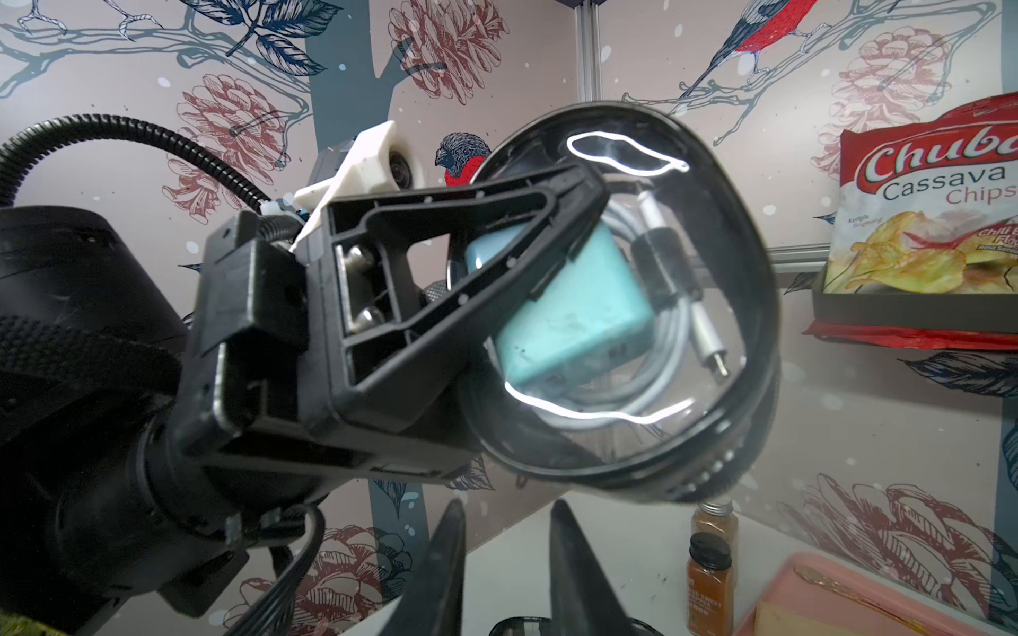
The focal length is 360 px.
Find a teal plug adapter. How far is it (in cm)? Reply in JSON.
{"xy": [578, 332], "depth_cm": 8.7}
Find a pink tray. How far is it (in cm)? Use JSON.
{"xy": [800, 597], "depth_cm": 45.9}
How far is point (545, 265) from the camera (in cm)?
9.1
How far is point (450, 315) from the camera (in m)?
0.08
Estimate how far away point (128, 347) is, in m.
0.11
